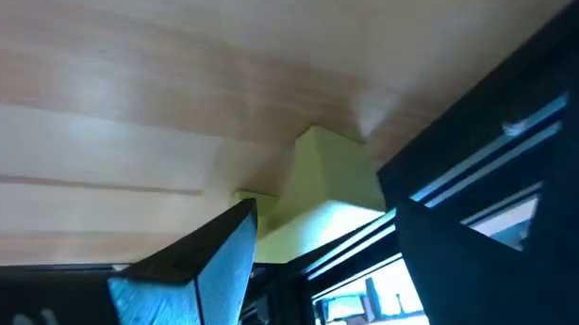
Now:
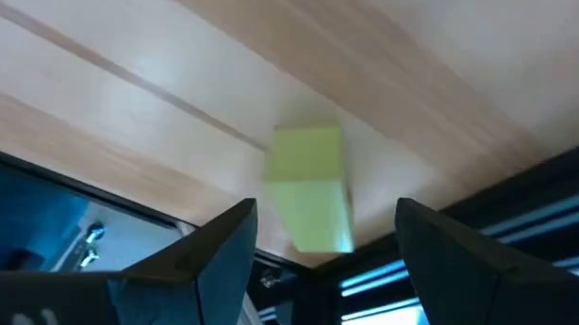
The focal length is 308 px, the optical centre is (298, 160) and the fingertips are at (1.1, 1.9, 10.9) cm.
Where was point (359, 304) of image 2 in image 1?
[325, 282]
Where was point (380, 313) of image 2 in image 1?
[344, 285]
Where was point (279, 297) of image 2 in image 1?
[256, 294]
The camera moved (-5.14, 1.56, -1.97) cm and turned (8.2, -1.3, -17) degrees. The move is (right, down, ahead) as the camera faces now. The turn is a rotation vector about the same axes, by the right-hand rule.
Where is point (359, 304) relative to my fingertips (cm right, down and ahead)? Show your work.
Match in image 1: (325, 282)
Lens distortion: small
Without the rotation = (325, 282) rotated by (-8.2, 1.3, 17) degrees = (288, 340)
Shift in x = 288 - 359 = -71 px
Pixels from centre = 288 - 298 = -10 px
Depth = (focal length * move right - pixels from centre * move ahead) / shift = (308 * (-5.14) - (-10) * (-1.97)) / (-71) = (-1583.12 - 19.7) / (-71) = -1602.82 / (-71) = 22.6 cm
Right of the camera = (x - centre x) * depth / focal length = (359 - 298) * 22.6 / 308 = 4.5 cm
Down from the camera = (y - centre y) * depth / focal length = (304 - 160) * 22.6 / 308 = 10.6 cm
Offset = (right, down, depth) - fingertips = (4.5, 10.6, 22.6) - (1.1, 1.9, 10.9) = (3.4, 8.7, 11.7) cm
Is that point where the fingertips would close? no
